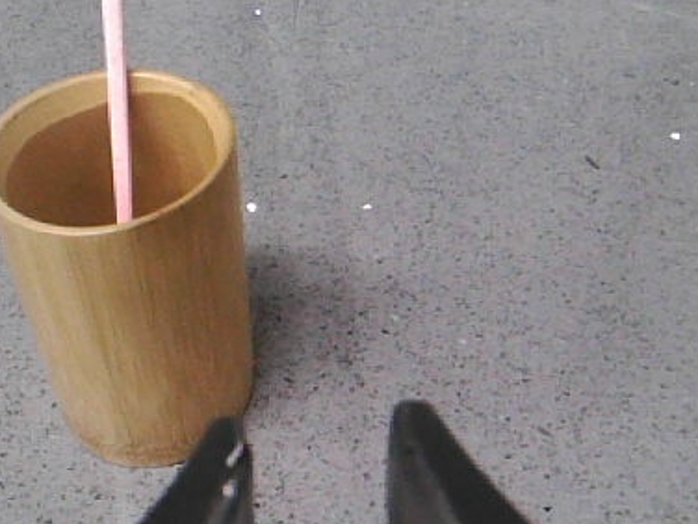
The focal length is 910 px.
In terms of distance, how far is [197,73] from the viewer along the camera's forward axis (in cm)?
53.3

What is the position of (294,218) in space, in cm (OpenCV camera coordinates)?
(-2.7, -2.2, 45.1)

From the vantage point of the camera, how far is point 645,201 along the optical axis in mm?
466

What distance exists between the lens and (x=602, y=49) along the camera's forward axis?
55.9cm

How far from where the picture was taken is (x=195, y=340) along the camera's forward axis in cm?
30.5

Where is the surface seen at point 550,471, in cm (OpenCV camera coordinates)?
(7.7, 8.0, 35.7)

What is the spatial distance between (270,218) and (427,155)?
9.6 cm

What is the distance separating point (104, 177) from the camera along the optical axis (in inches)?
13.12

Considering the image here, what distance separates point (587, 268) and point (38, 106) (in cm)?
25.7

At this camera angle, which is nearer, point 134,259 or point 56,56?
point 134,259

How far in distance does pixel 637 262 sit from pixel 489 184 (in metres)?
0.083

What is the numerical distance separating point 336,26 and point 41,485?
0.341m

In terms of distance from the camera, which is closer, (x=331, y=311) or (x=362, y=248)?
(x=331, y=311)

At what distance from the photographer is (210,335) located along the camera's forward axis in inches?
12.22

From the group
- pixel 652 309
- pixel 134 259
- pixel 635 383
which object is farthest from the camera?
pixel 652 309

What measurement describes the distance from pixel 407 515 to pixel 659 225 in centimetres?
38.5

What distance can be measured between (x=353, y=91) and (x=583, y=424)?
9.44 inches

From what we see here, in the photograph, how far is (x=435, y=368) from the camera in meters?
0.389

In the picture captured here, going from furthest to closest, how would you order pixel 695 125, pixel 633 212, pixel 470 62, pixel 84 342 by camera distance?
pixel 470 62, pixel 695 125, pixel 633 212, pixel 84 342

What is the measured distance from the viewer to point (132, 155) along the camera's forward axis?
309mm

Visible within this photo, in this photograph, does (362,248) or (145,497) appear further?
(362,248)

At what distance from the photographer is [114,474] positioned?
34.9cm

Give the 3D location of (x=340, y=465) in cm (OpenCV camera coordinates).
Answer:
(-0.3, 7.8, 35.5)
